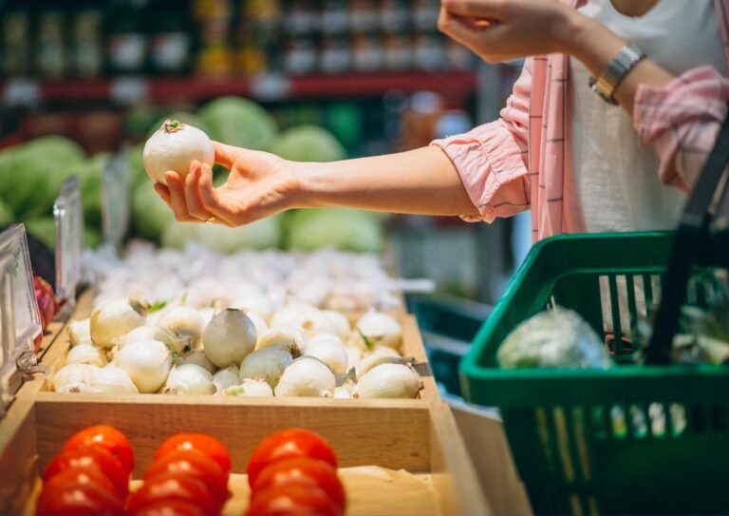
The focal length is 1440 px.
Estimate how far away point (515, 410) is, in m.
1.139
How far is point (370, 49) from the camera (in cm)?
290.9
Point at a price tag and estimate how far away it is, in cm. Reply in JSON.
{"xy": [68, 238], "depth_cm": 176.5}
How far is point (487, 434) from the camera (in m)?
1.447
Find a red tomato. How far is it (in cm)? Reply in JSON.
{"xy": [289, 449], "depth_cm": 123.8}
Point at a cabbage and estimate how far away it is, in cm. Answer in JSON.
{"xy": [224, 236], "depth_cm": 235.0}
